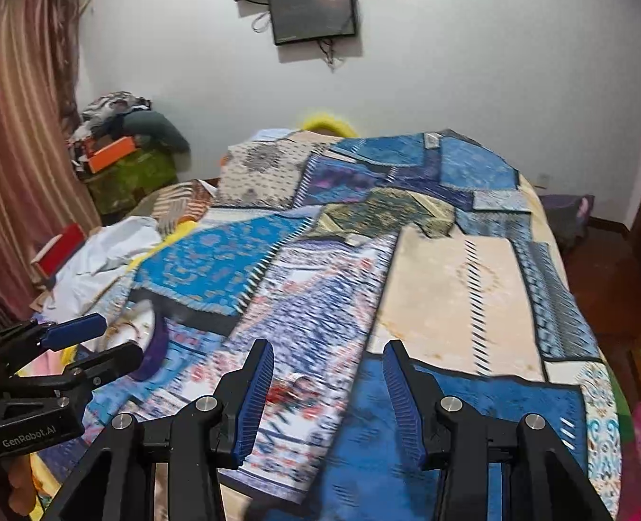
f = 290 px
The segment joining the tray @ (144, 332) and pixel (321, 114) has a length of 1.390 metres.
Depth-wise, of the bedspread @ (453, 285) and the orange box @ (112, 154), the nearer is the bedspread.
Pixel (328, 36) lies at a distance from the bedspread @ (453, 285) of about 1.290 metres.
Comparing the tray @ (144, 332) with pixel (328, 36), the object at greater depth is pixel (328, 36).
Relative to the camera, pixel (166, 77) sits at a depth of 1.332 metres.
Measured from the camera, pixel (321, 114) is 1.379 metres away.
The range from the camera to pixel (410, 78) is 1.158 metres.
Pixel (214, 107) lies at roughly 1.436 metres from the camera.
